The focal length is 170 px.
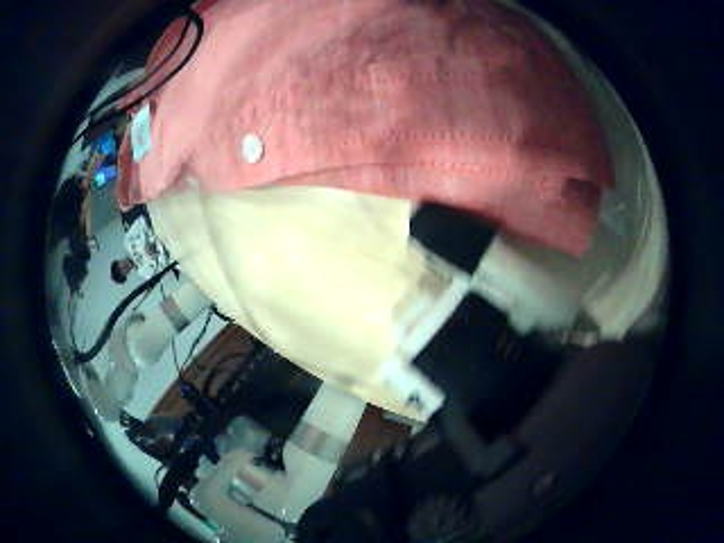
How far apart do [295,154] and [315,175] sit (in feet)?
0.046

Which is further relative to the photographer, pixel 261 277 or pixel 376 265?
pixel 261 277

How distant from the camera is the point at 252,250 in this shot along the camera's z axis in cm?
12.0

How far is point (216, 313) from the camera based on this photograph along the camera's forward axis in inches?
18.08

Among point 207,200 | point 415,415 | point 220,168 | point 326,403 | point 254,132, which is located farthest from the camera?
point 326,403

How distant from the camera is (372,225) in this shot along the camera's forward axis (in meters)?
0.071

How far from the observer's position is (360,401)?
0.254m

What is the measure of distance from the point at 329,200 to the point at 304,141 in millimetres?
28

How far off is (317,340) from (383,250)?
0.126 meters

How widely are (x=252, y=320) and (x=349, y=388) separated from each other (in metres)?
0.176

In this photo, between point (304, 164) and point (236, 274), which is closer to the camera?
point (304, 164)

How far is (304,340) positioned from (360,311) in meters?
0.105

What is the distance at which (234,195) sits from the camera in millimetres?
96

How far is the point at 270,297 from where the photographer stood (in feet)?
0.493

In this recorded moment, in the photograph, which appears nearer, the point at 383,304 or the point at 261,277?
the point at 383,304

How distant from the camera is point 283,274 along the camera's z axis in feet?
0.390

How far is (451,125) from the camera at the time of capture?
39 mm

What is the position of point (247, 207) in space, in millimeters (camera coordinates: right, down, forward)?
(-71, -39, 96)

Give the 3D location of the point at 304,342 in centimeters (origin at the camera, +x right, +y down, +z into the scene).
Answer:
(-5.9, 8.5, 17.8)

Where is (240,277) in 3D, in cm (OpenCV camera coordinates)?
(-12.1, 1.1, 15.7)

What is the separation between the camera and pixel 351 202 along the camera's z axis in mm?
69

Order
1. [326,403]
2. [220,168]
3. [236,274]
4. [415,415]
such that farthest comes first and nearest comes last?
[326,403]
[415,415]
[236,274]
[220,168]

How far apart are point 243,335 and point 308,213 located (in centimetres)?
182.4
